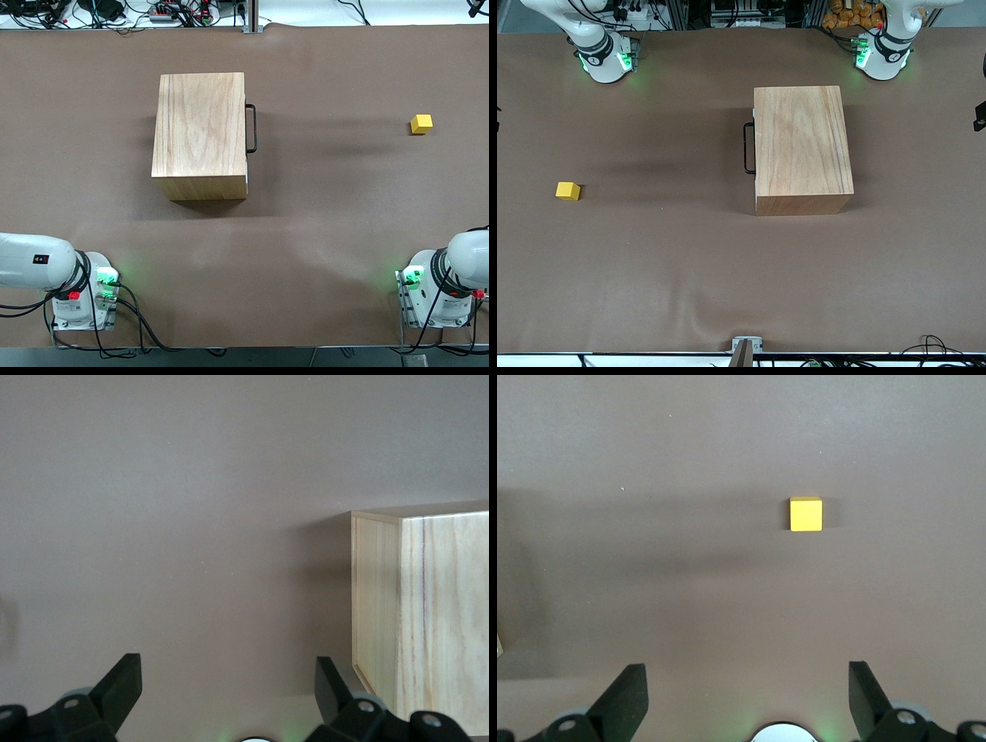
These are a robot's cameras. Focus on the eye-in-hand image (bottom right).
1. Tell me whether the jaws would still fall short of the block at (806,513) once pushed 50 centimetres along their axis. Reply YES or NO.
NO
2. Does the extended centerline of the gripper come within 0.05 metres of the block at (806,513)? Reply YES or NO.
NO
